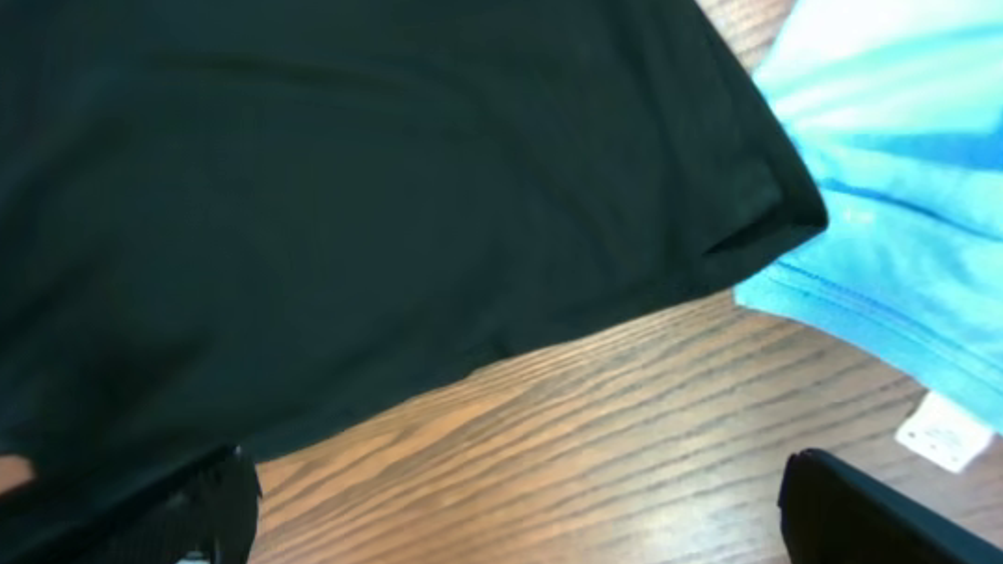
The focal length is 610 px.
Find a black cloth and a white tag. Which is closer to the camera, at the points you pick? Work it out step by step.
Black cloth: pixel (343, 157), depth ≈ 31.9 cm
White tag: pixel (942, 434), depth ≈ 24.2 cm
Compare the depths: 24.2 < 31.9
Closer to the camera: white tag
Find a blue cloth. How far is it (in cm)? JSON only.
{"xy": [938, 75], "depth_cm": 22.1}
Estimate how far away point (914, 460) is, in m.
0.248
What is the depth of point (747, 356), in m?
0.265
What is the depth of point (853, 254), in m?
0.237
